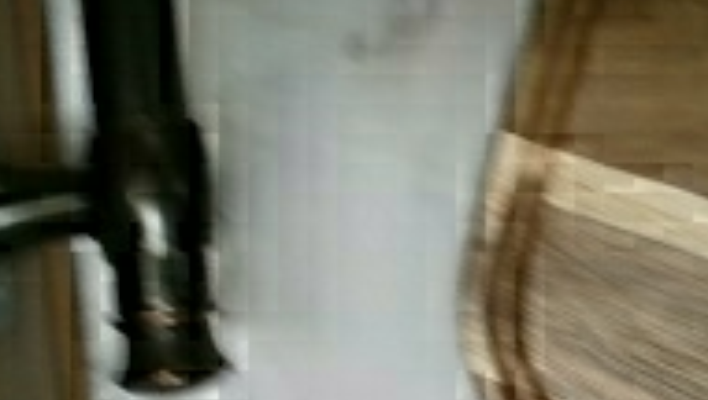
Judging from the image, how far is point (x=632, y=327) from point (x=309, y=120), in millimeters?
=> 107 mm.
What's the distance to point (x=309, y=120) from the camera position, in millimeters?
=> 328 mm.
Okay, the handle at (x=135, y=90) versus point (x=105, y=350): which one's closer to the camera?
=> The handle at (x=135, y=90).
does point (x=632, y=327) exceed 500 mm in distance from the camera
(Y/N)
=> N.
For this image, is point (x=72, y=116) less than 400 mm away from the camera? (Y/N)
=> Y.
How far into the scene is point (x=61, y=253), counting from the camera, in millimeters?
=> 323 mm.
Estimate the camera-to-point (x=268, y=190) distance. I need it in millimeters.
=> 330 mm.
